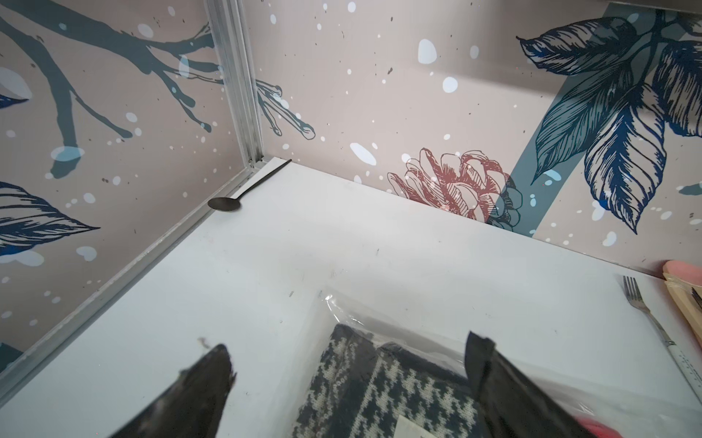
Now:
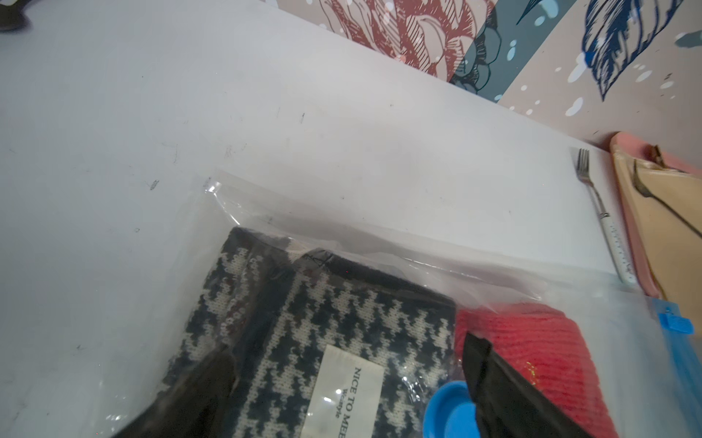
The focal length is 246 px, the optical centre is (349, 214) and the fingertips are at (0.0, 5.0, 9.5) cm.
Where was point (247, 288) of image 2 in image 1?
[348, 363]
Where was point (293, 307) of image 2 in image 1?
[376, 381]
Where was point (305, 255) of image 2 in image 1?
[382, 346]
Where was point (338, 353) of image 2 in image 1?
[407, 423]
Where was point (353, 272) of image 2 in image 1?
[416, 362]
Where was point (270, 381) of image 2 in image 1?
[362, 431]
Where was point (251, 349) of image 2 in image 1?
[350, 405]
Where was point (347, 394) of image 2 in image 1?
out of view
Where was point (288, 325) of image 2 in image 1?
[373, 393]
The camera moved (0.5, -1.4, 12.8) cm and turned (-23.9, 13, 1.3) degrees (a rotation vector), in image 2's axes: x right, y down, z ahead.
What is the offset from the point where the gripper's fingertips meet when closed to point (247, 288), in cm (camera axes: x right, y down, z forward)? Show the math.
Same point in image 1: (348, 363)
Lens distortion: small
Corrected for the turn = (348, 363) rotated by (23.9, -13, -1.3) degrees = (296, 248)
Parallax in x = 296 - 247 = 49 px
Pixels from centre = 296 - 349 = -53 px
Depth = (focal length * move right - pixels from centre * move ahead) / parallax = (246 * 0.5 - (-53) * 12.8) / 49 = (123 - (-678.4)) / 49 = 801.4 / 49 = 16.4 cm
Right of the camera ≈ -6.8 cm
Down from the camera ≈ 4.6 cm
From the fingertips = (right, down, depth) - fingertips = (-6.8, 4.6, 16.4) - (0.0, 5.0, 9.5) = (-6.8, -0.4, 6.9) cm
If I closed now, would that point be between the fingertips? no
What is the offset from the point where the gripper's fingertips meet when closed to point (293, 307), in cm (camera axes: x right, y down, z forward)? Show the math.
Same point in image 1: (376, 381)
Lens distortion: small, but non-square pixels can throw off triangulation
Depth ≈ 16.3 cm
Right of the camera ≈ -3.7 cm
Down from the camera ≈ 5.8 cm
From the fingertips = (right, down, depth) - fingertips = (-3.7, 5.8, 16.3) - (0.0, 5.0, 9.5) = (-3.7, 0.8, 6.8) cm
If I closed now, would that point be between the fingertips? no
